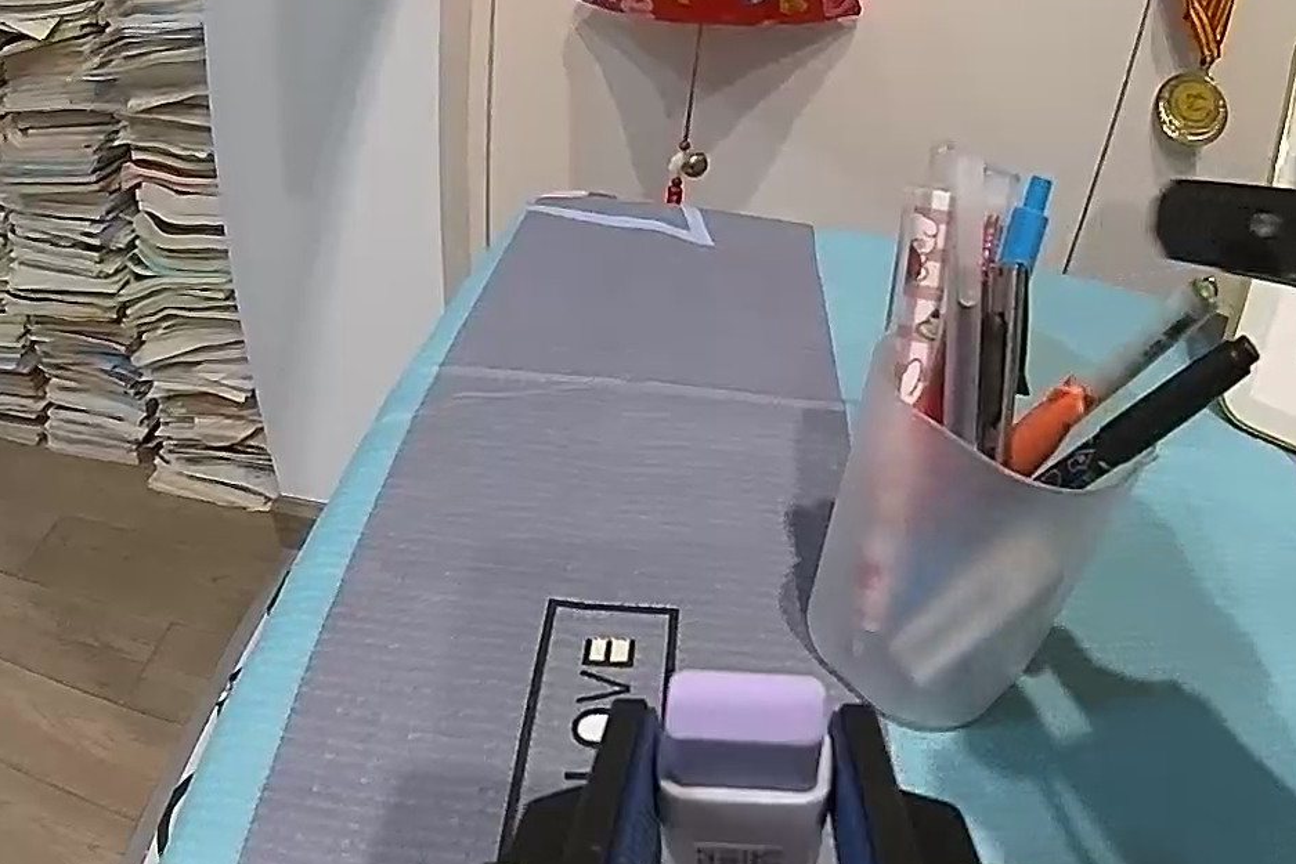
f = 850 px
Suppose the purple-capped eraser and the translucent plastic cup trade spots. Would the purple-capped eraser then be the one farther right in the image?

Yes.

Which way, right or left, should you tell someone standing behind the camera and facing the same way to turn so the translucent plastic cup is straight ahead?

Right.

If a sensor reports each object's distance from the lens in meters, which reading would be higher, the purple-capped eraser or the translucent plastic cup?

The translucent plastic cup.

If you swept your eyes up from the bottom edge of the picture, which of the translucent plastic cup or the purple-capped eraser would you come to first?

The purple-capped eraser.

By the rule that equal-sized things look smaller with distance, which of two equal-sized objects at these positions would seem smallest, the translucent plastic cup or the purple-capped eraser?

The translucent plastic cup.

